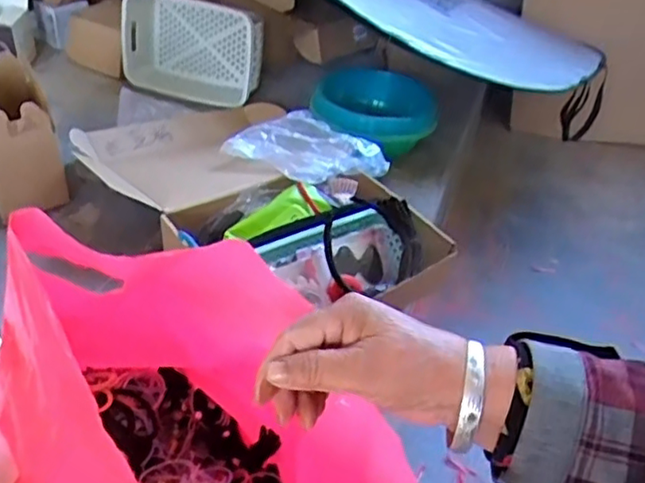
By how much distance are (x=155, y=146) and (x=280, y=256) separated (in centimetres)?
49.0

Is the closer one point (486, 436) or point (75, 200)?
point (486, 436)

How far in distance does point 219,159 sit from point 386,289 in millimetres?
390

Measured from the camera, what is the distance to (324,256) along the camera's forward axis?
837mm

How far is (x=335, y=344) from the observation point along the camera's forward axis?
0.367 m

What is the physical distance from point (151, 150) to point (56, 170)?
23.8cm

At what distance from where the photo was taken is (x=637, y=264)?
4.525 feet

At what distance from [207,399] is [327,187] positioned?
445 mm

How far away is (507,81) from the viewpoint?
115.6cm

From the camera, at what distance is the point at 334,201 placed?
0.974 m

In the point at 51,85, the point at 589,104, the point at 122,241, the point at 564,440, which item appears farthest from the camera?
the point at 51,85

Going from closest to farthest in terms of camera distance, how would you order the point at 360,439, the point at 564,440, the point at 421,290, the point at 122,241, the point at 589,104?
1. the point at 564,440
2. the point at 360,439
3. the point at 421,290
4. the point at 122,241
5. the point at 589,104

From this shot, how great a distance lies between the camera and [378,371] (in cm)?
34.2

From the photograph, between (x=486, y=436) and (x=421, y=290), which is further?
(x=421, y=290)

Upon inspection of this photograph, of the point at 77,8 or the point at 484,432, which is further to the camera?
the point at 77,8

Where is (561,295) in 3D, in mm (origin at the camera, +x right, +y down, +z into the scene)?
(480, 110, 1304)

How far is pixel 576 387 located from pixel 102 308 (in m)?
0.397

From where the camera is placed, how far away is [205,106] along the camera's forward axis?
1.434m

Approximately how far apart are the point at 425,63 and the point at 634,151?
2.509 ft

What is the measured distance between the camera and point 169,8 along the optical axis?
1.504m

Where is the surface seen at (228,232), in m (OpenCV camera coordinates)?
(-0.131, -0.013, 0.879)

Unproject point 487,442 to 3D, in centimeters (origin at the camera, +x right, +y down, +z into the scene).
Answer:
(9.6, 11.7, 37.5)

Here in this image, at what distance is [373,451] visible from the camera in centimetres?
47.2
